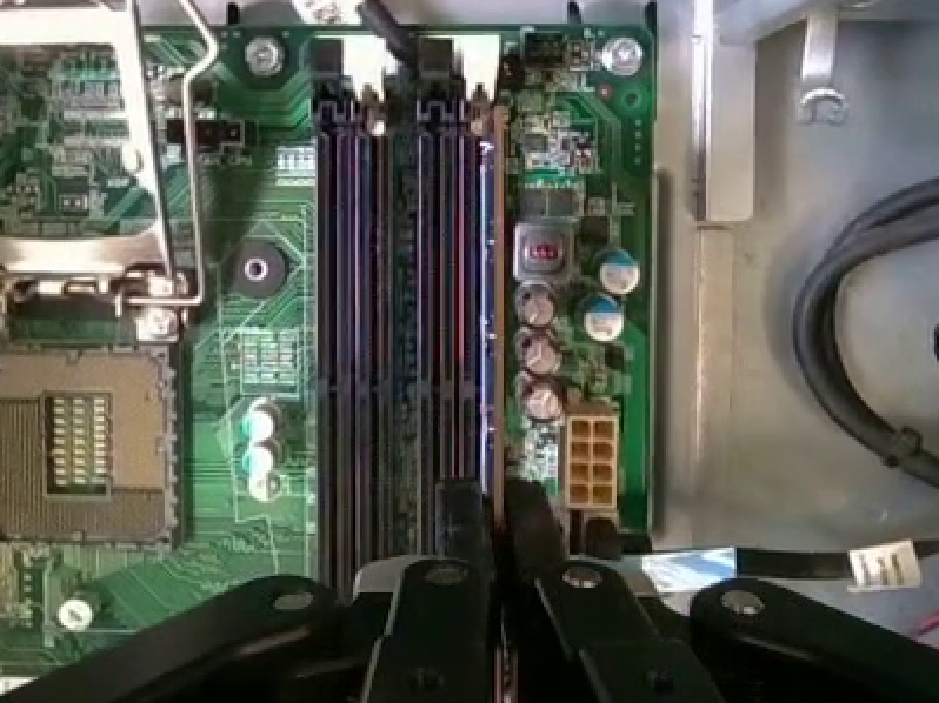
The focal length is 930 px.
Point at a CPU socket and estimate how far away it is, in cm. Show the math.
Position in the image: (81, 438)
Edge pixels: (78, 351), (78, 539)
Apparent size = 539 - 351 = 188 px
True size: about 4.0 cm
Depth = focal length * true size / apparent size = 930 * 4.0 / 188 = 19.8 cm
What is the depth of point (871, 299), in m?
0.200
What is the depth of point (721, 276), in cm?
20.0
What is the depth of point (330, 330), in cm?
18.5
